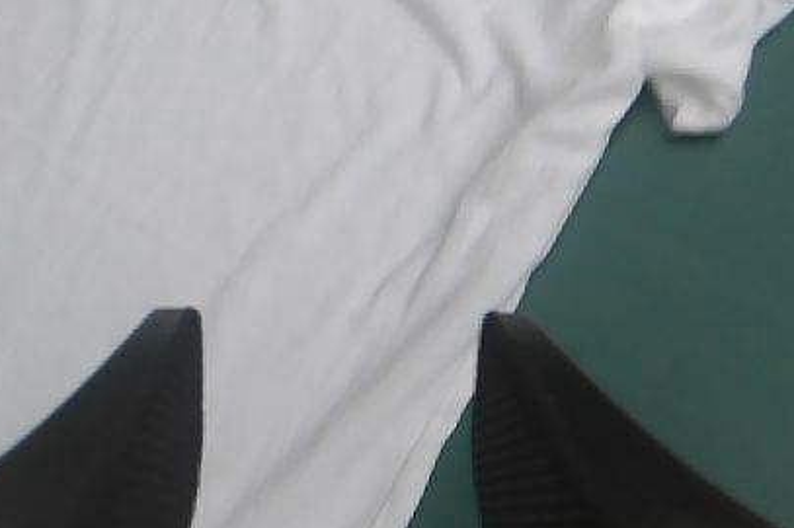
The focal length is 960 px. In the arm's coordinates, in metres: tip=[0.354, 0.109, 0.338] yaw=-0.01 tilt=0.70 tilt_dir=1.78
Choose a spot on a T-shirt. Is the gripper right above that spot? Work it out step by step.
T-shirt: pixel (153, 36)
Where the gripper would land: (444, 421)
Offset right in the image ≈ -0.131 m
Offset up in the image ≈ 0.168 m
Image right, in the arm's axes = (cos(yaw), sin(yaw)) = (cos(-0.01), sin(-0.01)) = (1.000, -0.010)
Image up, in the arm's axes = (-sin(yaw), cos(yaw)) = (0.010, 1.000)
Move = offset right × image right + offset up × image up = -0.131 × (1.000, -0.010) + 0.168 × (0.010, 1.000) = (-0.129, 0.169) m
Target = tip + move = (0.354, 0.109) + (-0.129, 0.169) = (0.225, 0.278) m
Distance to move = √((-0.129)² + 0.169²) = 0.213 m
Lined up (within 0.02 m)? 0.213 ≥ 0.02, so no
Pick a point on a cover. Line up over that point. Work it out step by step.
Cover: pixel (233, 113)
Where the gripper would land: (444, 421)
Offset right in the image ≈ -0.090 m
Offset up in the image ≈ 0.127 m
Image right, in the arm's axes = (cos(yaw), sin(yaw)) = (cos(-0.01), sin(-0.01)) = (1.000, -0.010)
Image up, in the arm's axes = (-sin(yaw), cos(yaw)) = (0.010, 1.000)
Move = offset right × image right + offset up × image up = -0.090 × (1.000, -0.010) + 0.127 × (0.010, 1.000) = (-0.089, 0.128) m
Target = tip + move = (0.354, 0.109) + (-0.089, 0.128) = (0.265, 0.237) m
Distance to move = √((-0.089)² + 0.128²) = 0.156 m
Lined up to begin with (within 0.02 m)? 0.156 ≥ 0.02, so no
